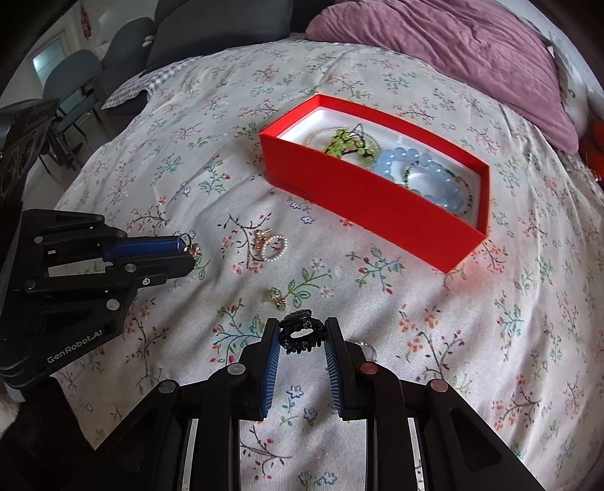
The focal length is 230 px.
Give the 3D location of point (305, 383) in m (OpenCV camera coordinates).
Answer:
(0.002, 0.074, 0.134)

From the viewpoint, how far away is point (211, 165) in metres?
0.212

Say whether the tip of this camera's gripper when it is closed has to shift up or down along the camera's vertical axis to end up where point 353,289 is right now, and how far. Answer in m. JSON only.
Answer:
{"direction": "up", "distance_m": 0.020}

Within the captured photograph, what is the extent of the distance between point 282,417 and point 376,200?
6.09 inches

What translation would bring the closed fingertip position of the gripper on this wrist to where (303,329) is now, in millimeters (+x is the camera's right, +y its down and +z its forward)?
(-1, -4, -14)

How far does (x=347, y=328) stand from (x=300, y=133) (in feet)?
0.549

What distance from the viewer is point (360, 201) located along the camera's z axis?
159mm

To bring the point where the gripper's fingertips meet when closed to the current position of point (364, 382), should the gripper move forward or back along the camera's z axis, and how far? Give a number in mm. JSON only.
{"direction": "back", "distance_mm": 58}

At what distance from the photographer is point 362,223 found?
0.177 meters

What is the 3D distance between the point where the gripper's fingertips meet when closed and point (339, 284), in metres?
0.045

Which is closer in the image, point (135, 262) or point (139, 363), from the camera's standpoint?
point (135, 262)

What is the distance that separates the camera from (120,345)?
0.138m

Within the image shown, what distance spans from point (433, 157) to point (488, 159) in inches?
5.70

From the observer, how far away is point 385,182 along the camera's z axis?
0.434ft

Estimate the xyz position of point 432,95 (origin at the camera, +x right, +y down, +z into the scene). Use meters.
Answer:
(0.202, -0.264, 0.247)

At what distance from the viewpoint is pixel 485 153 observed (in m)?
0.215

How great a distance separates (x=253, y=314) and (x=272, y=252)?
4.9 cm

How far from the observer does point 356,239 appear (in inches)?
6.92

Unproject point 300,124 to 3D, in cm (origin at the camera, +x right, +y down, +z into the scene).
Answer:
(-0.2, -13.0, 18.6)

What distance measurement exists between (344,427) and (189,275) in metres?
0.156

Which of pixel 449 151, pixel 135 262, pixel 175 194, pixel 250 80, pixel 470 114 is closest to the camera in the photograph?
pixel 135 262

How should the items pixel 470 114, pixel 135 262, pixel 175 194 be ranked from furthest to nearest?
1. pixel 470 114
2. pixel 175 194
3. pixel 135 262

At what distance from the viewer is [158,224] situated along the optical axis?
18.7 cm

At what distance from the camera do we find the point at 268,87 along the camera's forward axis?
11.68 inches

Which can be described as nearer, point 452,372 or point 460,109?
point 452,372

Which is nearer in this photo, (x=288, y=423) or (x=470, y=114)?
(x=288, y=423)

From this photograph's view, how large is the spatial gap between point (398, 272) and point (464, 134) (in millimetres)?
252
